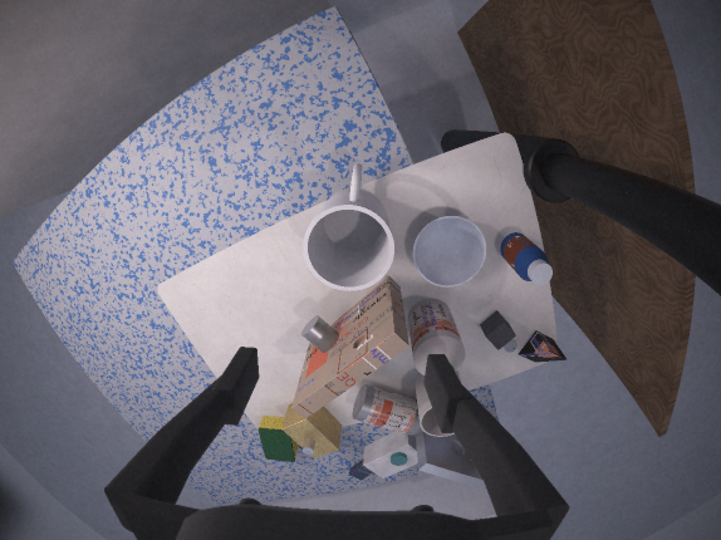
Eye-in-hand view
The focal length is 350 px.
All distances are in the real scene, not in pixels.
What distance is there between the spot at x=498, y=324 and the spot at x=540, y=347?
92 mm

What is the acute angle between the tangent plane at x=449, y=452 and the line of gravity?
3 degrees

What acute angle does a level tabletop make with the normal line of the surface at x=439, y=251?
90 degrees

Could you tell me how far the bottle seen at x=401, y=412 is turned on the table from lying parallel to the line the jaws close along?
19 degrees

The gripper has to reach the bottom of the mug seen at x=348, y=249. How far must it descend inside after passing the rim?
114 mm

